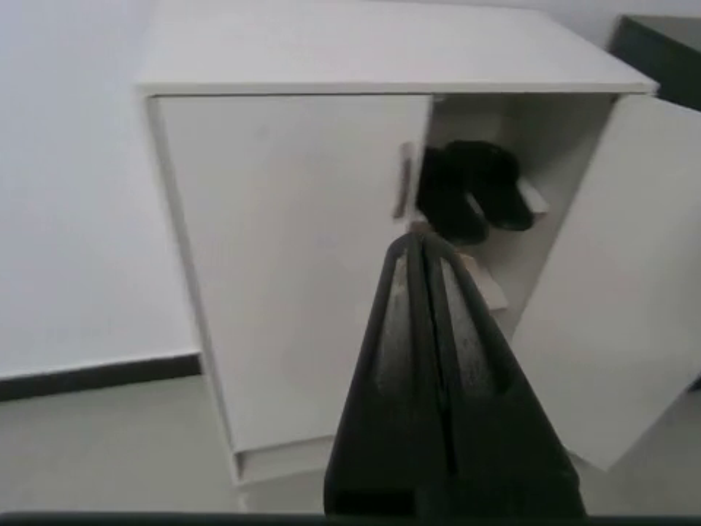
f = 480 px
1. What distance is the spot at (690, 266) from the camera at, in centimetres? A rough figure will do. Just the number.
56
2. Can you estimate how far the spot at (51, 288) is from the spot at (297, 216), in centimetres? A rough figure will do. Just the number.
62
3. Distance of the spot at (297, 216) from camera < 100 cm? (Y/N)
Y
